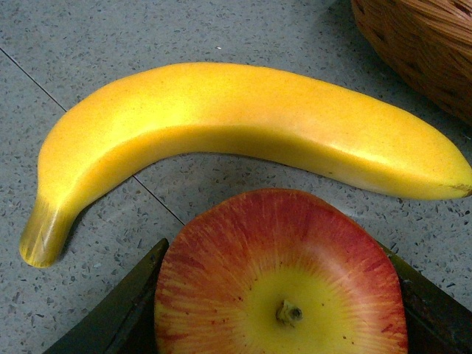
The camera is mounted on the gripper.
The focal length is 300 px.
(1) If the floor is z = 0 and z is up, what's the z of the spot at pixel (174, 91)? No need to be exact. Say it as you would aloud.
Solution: four centimetres
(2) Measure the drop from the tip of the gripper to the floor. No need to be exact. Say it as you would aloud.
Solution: four centimetres
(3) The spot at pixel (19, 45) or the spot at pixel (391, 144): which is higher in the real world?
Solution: the spot at pixel (391, 144)
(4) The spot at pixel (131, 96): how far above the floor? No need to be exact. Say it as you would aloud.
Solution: four centimetres
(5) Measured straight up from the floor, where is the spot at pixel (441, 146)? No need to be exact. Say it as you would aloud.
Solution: three centimetres
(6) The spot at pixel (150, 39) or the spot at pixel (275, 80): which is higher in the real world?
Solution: the spot at pixel (275, 80)
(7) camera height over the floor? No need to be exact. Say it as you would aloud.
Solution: fourteen centimetres
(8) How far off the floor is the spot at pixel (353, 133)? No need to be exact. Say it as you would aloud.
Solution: three centimetres
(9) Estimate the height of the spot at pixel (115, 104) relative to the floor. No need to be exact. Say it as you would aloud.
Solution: four centimetres
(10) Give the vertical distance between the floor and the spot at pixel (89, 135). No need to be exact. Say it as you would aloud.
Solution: three centimetres
